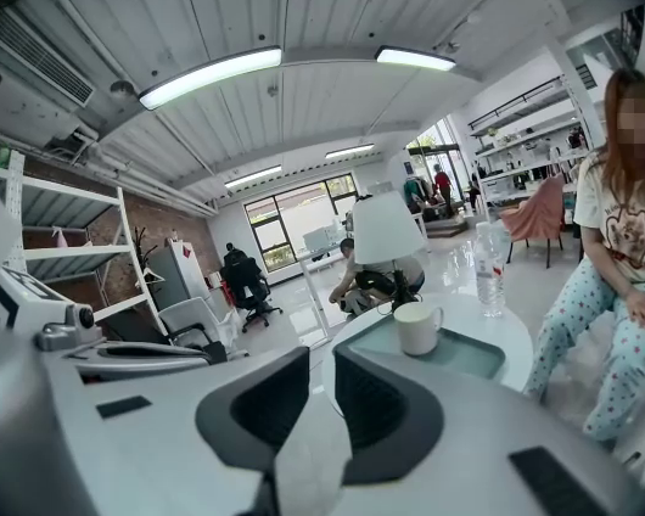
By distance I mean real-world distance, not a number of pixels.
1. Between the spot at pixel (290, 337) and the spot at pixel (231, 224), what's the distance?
I'd say 3.44 m.
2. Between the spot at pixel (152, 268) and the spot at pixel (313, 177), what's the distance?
I'd say 3.94 m.
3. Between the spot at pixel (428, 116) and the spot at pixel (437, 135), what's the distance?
I'd say 1.64 m.
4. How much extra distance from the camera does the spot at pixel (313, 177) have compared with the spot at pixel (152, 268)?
By about 2.69 m.
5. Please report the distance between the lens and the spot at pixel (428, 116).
The camera is 3.24 m from the spot at pixel (428, 116).
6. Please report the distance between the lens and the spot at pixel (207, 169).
It's about 2.64 m away.
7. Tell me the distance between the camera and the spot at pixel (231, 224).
Its depth is about 4.27 m.
